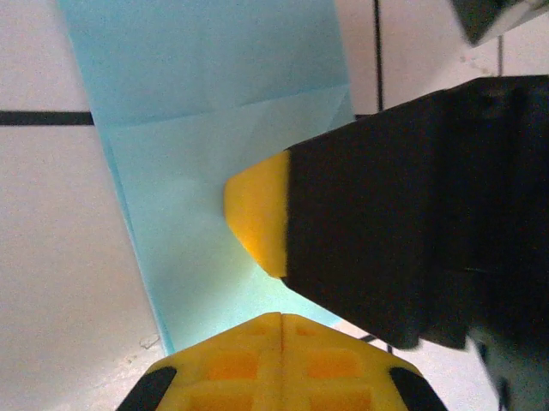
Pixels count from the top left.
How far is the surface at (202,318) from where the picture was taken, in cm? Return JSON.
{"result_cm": 11.7}

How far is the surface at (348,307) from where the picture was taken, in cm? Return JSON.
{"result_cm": 7.7}

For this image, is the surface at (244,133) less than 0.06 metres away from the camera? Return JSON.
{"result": false}

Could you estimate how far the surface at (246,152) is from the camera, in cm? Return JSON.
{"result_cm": 12.1}

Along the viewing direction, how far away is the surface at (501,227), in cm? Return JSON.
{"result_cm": 7.0}

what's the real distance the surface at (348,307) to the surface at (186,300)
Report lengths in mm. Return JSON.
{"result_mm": 59}

